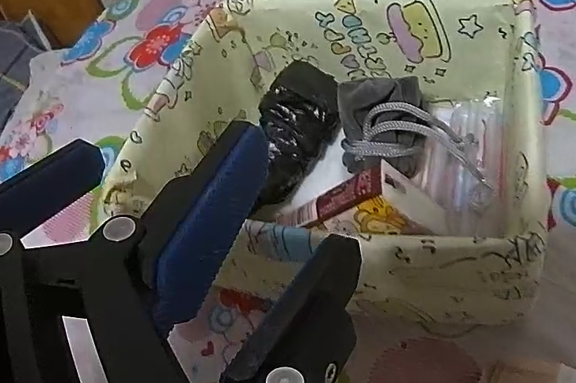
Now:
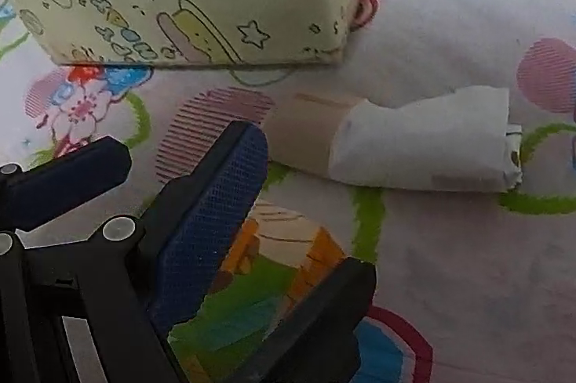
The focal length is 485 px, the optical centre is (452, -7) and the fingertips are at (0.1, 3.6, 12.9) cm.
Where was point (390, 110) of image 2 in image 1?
out of view
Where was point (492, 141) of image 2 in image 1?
out of view
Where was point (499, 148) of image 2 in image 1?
out of view
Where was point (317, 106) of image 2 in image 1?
[529, 378]
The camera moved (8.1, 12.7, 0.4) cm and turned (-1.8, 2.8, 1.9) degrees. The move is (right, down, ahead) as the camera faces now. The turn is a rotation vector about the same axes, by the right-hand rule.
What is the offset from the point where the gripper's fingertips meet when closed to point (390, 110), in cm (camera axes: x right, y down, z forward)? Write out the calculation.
In image 1: out of view, so can't triangulate
Depth by eye ≈ 16.6 cm
Right of the camera = (x − centre x) × depth ÷ focal length = (390 − 452) × 16.6 ÷ 485 = -2.1 cm
Down from the camera = (y − centre y) × depth ÷ focal length = (110 − (-7)) × 16.6 ÷ 485 = 4.0 cm
From the fingertips = (right, down, depth) − fingertips = (-2.1, 4.0, 16.6) − (0.1, 3.6, 12.9) = (-2.2, 0.4, 3.7) cm
Between the fingers? no
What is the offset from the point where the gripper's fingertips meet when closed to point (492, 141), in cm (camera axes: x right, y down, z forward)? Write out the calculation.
In image 1: out of view, so can't triangulate
Depth by eye ≈ 14.5 cm
Right of the camera ≈ 1.2 cm
Down from the camera ≈ 4.6 cm
From the fingertips = (right, down, depth) − fingertips = (1.2, 4.6, 14.5) − (0.1, 3.6, 12.9) = (1.1, 1.0, 1.6) cm
Between the fingers? maybe
